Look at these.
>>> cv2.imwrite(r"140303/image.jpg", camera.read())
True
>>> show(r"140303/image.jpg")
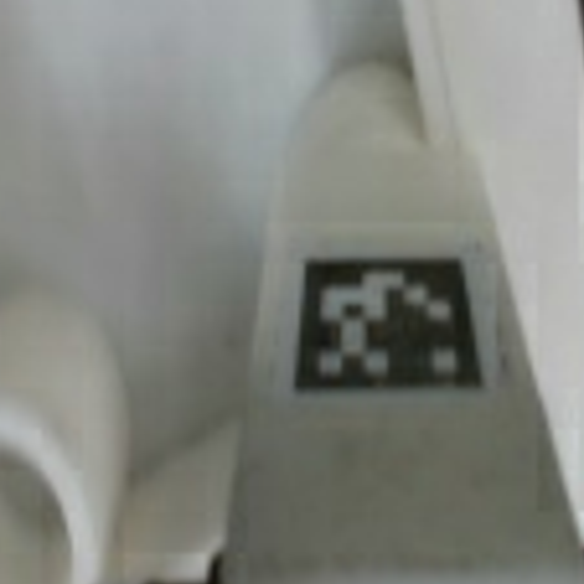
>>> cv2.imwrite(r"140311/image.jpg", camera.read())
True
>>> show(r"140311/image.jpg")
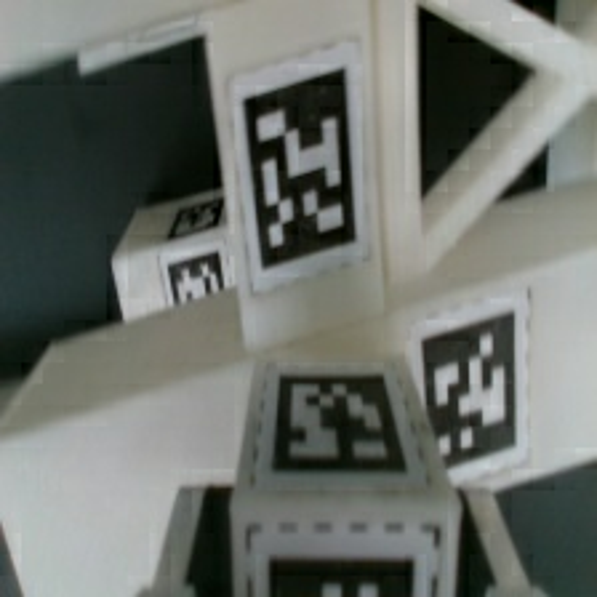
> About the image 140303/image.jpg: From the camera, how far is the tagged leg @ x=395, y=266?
0.092 metres
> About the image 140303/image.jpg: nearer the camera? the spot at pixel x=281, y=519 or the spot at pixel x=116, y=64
The spot at pixel x=281, y=519
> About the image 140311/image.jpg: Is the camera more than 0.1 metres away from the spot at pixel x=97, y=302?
Yep
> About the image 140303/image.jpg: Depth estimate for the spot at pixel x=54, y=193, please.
0.158 metres
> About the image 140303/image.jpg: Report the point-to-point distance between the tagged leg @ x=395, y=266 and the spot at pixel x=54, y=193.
0.087 metres
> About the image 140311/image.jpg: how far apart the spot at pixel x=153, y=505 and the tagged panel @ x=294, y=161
0.052 metres
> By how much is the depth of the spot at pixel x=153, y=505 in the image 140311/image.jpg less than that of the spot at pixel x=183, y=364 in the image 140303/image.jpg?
0.073 metres
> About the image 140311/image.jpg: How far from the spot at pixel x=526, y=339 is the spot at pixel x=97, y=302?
0.161 metres
